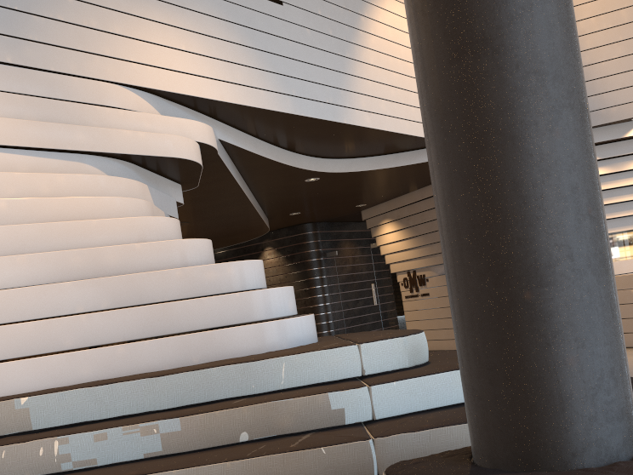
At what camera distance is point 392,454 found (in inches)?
121

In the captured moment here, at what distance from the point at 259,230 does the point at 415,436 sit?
10243 mm

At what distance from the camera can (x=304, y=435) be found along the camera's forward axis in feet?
10.9

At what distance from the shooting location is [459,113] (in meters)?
1.70

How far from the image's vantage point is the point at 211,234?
12.7m

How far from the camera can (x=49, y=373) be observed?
3565 millimetres

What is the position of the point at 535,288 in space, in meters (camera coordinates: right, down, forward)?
(0.47, 0.11, 1.62)

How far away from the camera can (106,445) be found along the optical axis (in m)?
3.20

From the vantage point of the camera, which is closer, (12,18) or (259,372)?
(259,372)

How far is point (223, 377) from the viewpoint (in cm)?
352

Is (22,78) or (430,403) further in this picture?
(22,78)

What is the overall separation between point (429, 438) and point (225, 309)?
143cm

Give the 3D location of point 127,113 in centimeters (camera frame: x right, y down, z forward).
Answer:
(-135, -88, 539)

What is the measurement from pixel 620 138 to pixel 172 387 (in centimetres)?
748

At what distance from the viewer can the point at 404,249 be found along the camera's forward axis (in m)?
13.4

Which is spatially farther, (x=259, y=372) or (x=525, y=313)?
(x=259, y=372)

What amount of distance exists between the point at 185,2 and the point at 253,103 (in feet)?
3.27

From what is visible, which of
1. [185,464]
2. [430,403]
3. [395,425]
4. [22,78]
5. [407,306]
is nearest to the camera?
[185,464]

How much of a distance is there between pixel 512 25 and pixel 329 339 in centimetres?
295

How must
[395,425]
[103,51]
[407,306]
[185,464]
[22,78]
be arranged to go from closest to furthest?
[185,464] < [395,425] < [22,78] < [103,51] < [407,306]

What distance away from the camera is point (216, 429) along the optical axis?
329 cm

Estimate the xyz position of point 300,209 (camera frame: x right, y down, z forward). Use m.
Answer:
(-0.27, -0.46, 12.72)

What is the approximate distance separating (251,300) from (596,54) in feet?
21.9
